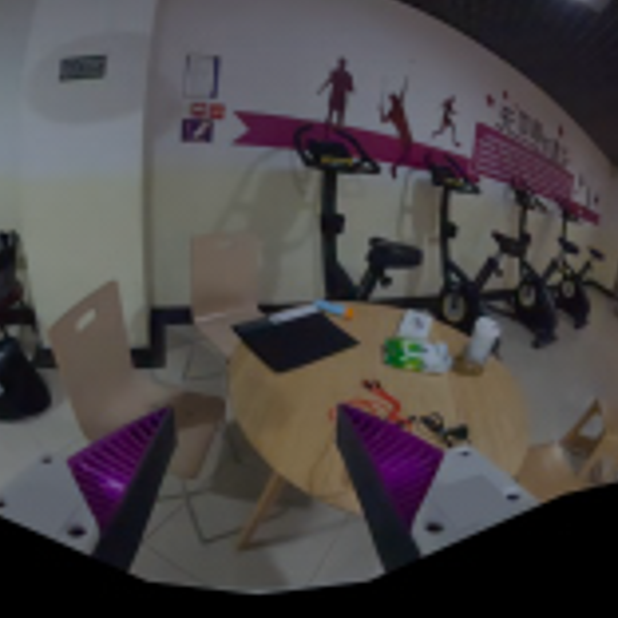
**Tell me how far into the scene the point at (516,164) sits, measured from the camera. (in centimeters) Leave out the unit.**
298.4

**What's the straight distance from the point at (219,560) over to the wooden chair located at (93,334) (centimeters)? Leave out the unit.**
95.5

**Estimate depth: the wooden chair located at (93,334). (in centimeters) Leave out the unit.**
92.8

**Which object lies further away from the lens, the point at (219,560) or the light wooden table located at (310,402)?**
point at (219,560)

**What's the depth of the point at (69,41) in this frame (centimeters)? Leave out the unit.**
91.4

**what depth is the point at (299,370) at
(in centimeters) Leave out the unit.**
91.6

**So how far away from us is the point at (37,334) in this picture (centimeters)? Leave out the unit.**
186.7

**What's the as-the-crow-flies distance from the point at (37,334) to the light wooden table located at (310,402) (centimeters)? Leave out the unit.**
215.1

